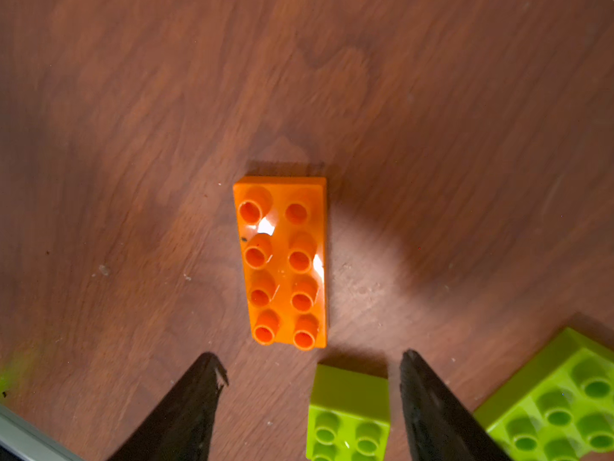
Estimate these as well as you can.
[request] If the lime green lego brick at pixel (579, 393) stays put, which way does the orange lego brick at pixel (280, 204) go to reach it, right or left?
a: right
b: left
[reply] a
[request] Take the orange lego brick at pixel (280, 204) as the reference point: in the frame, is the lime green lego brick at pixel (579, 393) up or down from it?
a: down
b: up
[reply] a
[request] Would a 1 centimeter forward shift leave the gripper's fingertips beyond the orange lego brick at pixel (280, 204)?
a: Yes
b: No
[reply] b
